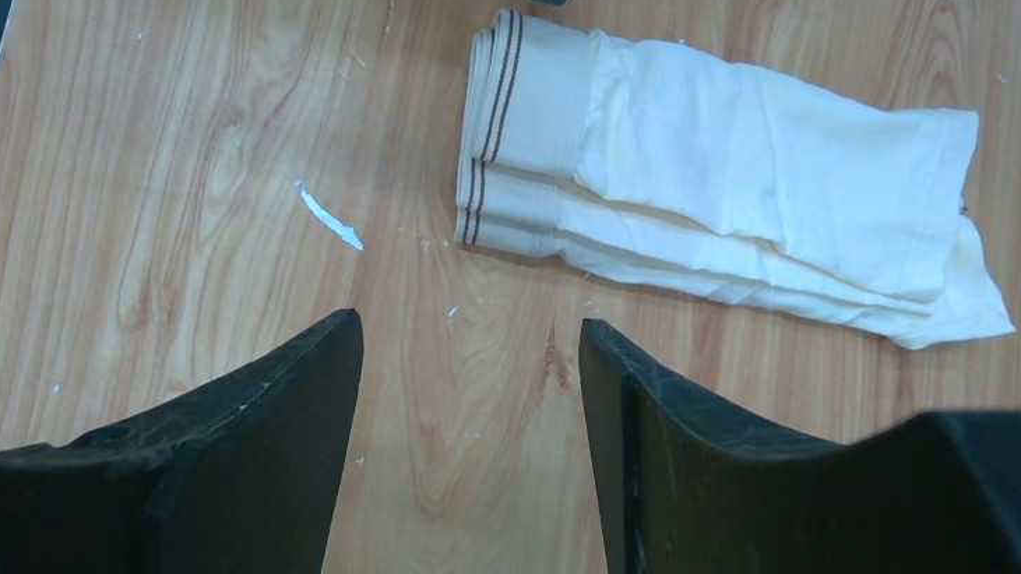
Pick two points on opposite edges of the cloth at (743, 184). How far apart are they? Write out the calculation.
True size ≈ 9.7 cm
Endpoints: (717, 299), (769, 70)
Size in pixels = √((769 − 717)² + (299 − 70)²) = 235 px
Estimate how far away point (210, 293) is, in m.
0.201
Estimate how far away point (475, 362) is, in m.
0.220
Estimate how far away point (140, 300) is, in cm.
19.5
